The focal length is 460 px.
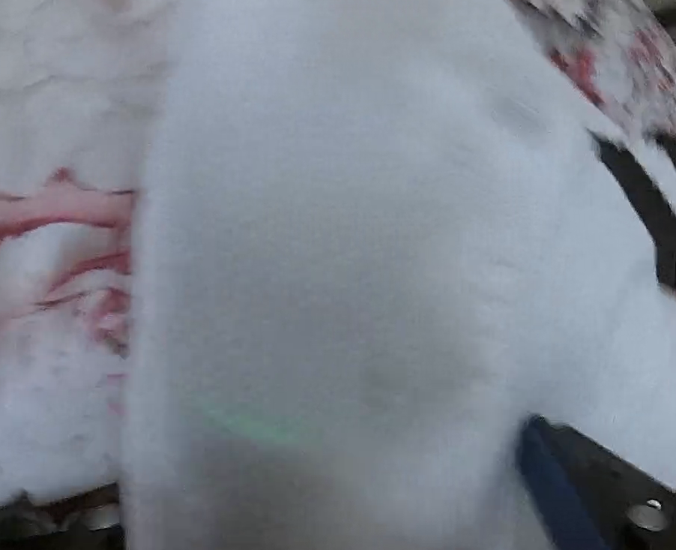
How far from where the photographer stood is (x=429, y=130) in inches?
4.76

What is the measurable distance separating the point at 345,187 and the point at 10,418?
89mm

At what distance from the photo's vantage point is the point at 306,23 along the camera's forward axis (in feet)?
0.354

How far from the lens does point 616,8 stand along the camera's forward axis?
220 millimetres

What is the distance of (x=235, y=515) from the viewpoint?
8.5cm

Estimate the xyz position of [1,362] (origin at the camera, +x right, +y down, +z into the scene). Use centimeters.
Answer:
(-6.3, 1.5, 6.8)

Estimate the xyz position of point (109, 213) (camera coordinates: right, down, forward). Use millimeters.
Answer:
(-46, -13, 83)

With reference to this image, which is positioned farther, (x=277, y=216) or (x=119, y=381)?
(x=277, y=216)

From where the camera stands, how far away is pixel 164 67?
0.290 feet

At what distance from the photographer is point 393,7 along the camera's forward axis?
0.400 ft

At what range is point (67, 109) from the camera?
7.6cm

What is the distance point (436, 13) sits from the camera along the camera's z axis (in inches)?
5.13

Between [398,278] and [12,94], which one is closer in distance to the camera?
[12,94]

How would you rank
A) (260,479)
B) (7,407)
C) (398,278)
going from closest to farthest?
(7,407), (260,479), (398,278)

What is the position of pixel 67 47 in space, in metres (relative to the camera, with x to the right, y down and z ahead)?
(-0.057, -0.048, 0.075)

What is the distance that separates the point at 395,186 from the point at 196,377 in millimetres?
66

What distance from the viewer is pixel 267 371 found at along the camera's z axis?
0.095 metres

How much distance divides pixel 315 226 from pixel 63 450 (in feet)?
0.237

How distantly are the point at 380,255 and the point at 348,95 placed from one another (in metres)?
0.042

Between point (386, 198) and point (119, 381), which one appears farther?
point (386, 198)

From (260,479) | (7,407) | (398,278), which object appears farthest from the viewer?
(398,278)

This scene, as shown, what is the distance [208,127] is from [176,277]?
0.033 metres

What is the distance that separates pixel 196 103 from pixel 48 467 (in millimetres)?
81
